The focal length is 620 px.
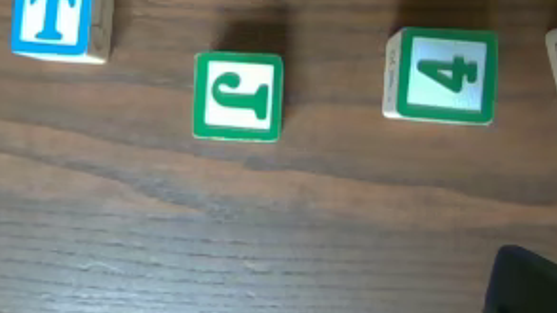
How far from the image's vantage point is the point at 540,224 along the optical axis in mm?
245

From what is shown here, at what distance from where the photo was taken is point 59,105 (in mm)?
245

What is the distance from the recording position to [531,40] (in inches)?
9.50

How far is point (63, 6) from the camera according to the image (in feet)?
0.695

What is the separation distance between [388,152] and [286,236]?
0.164ft

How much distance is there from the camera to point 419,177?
245 mm

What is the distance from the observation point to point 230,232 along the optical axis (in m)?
0.247

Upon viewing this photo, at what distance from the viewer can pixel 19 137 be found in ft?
0.806

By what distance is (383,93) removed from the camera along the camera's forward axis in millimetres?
243

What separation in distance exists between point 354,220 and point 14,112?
0.144 metres

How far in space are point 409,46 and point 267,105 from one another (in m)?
0.050

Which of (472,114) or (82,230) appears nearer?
(472,114)

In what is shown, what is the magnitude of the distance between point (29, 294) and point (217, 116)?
11.5cm

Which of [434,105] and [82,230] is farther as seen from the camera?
[82,230]

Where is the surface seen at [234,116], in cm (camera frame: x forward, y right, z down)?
(21.4, -1.6, -1.4)

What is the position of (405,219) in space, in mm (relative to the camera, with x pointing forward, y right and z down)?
(246, 45, 22)

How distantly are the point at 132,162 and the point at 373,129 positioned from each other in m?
0.095

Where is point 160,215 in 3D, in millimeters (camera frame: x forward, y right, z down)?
(247, -48, 24)

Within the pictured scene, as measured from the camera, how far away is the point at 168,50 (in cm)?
24.3

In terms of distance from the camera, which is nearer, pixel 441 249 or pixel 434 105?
pixel 434 105
